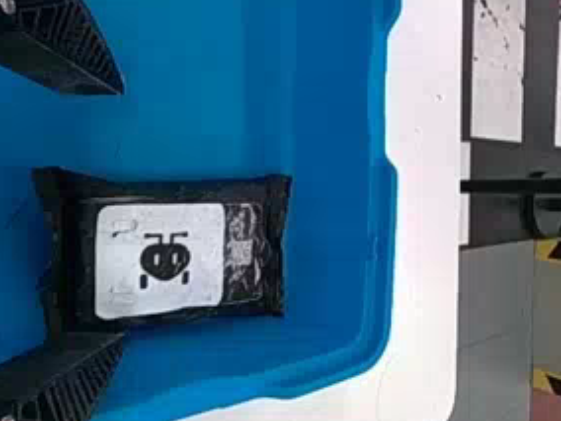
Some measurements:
Operator: What distance is there between the black packet at pixel column 159, row 259 and pixel column 283, row 135? Answer in a sentence.
Robot: My estimate is 11.8 cm.
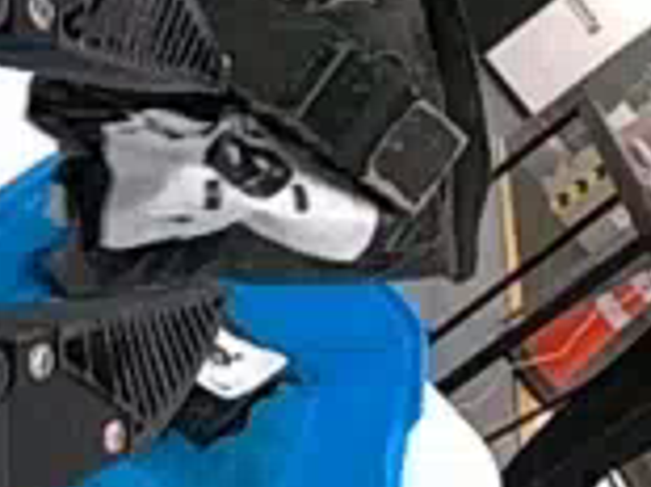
Operator: What distance is there between pixel column 648, row 77 and pixel column 291, row 308? Answer in a sentence.
Robot: My estimate is 699.4 cm.
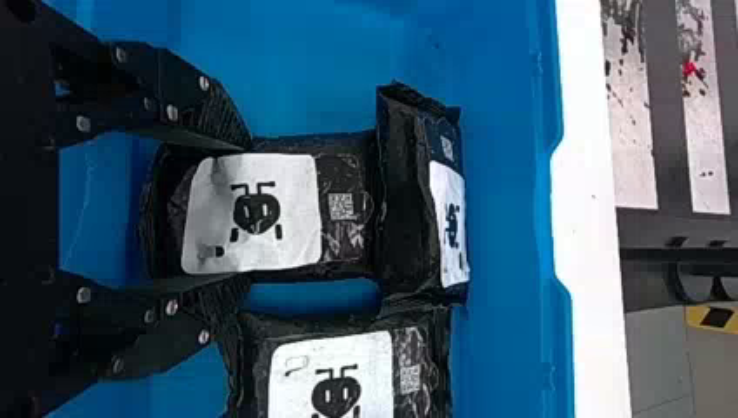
Operator: What distance is there between the black packet at pixel column 350, row 246 and pixel column 662, row 302? Answer in a sentence.
Robot: My estimate is 201.1 cm.
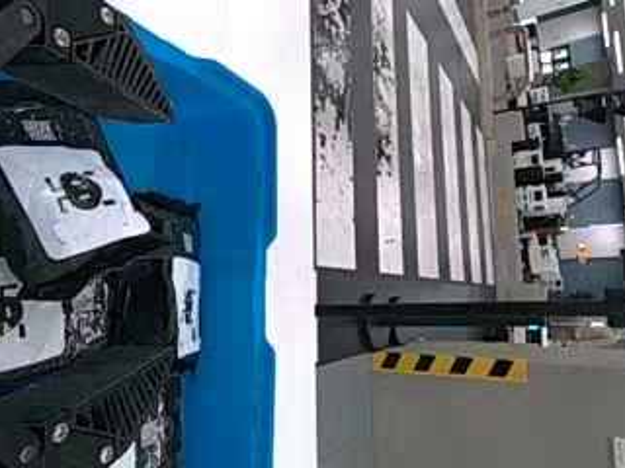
Operator: What distance is there between pixel column 510, row 32 and the labelled packet at pixel column 90, row 209? Answer in a sentence.
Robot: My estimate is 736.1 cm.
